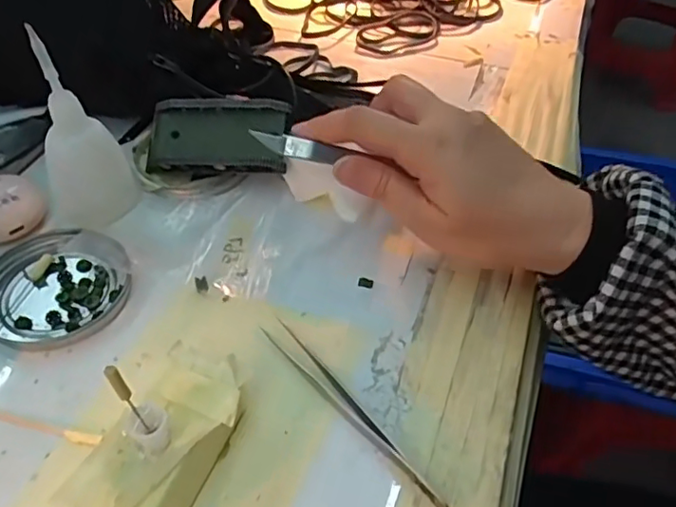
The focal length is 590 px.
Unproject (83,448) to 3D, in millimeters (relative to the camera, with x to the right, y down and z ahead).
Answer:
(-114, 88, 262)

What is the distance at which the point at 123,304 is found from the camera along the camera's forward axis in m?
0.314

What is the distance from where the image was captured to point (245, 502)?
0.247 m

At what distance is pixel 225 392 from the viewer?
0.244m

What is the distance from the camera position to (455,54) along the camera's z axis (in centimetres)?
50.7

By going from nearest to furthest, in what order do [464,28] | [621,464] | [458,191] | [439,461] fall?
[439,461] → [458,191] → [464,28] → [621,464]

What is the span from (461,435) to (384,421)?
36 millimetres

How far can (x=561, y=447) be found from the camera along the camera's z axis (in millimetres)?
760

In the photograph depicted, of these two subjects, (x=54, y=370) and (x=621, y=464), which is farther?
(x=621, y=464)

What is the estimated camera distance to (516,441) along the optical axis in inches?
10.47

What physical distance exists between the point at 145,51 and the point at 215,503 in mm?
286

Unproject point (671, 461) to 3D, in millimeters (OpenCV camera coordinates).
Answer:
(418, 261, 716)

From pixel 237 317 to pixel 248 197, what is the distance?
0.090 m

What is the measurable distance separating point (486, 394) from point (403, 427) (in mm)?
45

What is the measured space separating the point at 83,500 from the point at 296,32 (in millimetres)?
436

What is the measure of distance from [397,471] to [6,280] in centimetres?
23.6

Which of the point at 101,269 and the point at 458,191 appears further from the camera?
the point at 101,269

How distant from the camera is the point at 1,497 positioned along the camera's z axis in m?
0.250

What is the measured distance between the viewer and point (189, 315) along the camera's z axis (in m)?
0.304

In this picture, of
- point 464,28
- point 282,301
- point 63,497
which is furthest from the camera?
point 464,28

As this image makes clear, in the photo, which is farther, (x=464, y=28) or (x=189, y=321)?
(x=464, y=28)

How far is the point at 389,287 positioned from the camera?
1.073ft

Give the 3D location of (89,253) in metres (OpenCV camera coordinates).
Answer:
(-0.142, 0.000, 0.340)
